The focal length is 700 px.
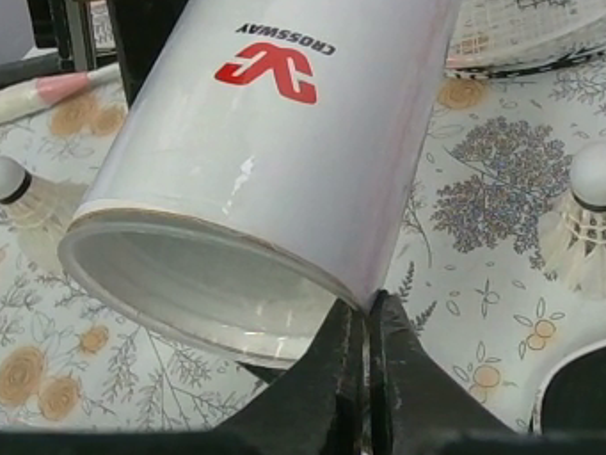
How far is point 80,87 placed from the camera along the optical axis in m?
0.578

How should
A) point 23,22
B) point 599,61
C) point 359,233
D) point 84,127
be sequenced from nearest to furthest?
point 359,233, point 599,61, point 84,127, point 23,22

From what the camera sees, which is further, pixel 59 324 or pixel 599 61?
pixel 59 324

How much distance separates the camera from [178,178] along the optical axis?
5.14 inches

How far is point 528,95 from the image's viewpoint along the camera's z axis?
404 millimetres

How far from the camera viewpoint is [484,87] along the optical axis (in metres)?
0.420

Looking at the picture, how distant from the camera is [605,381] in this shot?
0.288m

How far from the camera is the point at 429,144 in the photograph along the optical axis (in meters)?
0.416

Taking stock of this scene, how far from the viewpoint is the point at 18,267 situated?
1.674 feet

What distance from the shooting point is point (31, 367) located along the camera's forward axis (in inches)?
17.97

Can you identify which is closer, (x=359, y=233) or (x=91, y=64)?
(x=359, y=233)

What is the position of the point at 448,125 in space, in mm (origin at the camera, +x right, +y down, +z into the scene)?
(89, -62, 416)

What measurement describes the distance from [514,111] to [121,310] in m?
0.300

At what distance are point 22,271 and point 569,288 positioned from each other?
37.0cm

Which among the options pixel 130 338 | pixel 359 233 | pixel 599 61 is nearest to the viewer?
pixel 359 233

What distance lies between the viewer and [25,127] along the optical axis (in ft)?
1.950

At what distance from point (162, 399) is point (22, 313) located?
0.141 meters

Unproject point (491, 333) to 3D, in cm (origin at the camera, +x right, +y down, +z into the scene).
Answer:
(9.4, 5.3, 34.0)

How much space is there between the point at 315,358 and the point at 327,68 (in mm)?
63

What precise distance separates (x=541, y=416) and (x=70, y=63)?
228 millimetres

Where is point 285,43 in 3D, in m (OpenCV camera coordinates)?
(-0.003, -0.038, 0.143)

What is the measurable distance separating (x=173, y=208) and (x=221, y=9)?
5.1cm

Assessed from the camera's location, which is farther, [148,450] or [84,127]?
[84,127]
